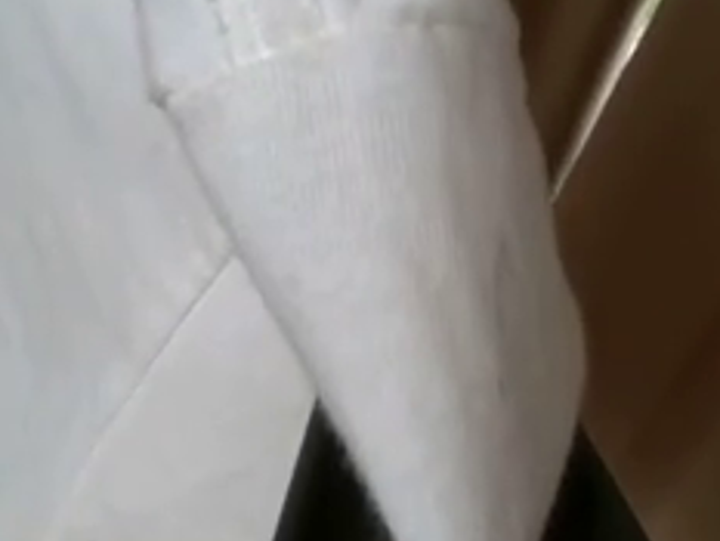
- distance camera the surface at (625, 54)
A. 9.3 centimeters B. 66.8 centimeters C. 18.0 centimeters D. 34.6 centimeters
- B.
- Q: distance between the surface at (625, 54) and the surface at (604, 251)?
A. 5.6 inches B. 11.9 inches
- A.
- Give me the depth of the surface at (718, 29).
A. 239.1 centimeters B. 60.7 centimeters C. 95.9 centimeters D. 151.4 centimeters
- B.
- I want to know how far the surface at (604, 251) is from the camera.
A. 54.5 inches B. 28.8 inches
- B.
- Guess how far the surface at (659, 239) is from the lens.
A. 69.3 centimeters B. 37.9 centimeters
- A.
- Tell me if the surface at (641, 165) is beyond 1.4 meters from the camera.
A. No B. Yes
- A.
